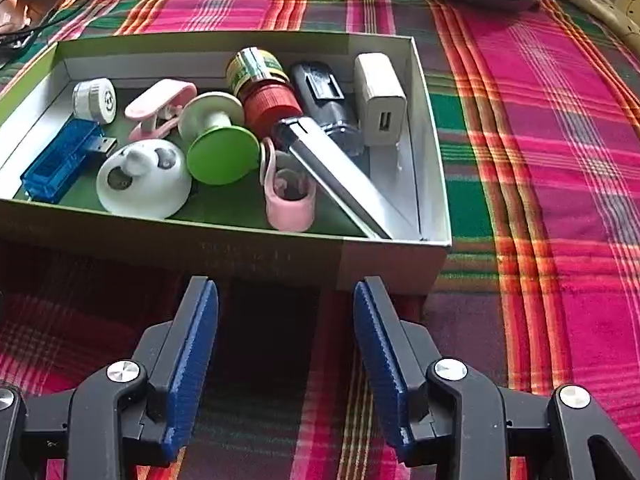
Prompt: i wonder if the white charger at [382, 105] is wider than 1 cm
Yes or no?
Response: Yes

Prompt: Estimate how far from the lens the plaid cloth at [606, 266] is.
Response: 15.6 cm

Prompt: From this vantage point, how far off is the box at [189, 55]?
Response: 25.6 cm

